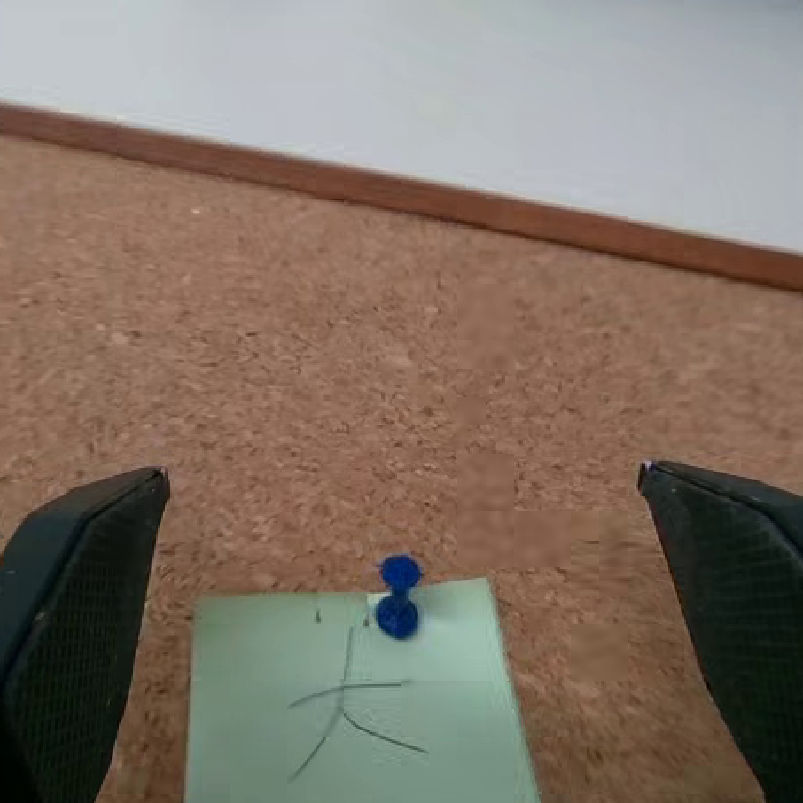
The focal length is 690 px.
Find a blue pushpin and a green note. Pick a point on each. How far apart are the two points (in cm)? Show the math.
Blue pushpin: pixel (397, 594), depth ≈ 11.2 cm
Green note: pixel (362, 725), depth ≈ 10.3 cm
Offset across the image ≈ 1.9 cm
Depth offset = 11.2 − 10.3 = 0.9 cm
Total distance = √(offset across the image² + depth offset²) = √(1.9² + 0.9²) = 2.1 cm
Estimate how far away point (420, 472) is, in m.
0.14
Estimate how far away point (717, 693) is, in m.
0.08
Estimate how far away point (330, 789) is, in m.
0.10
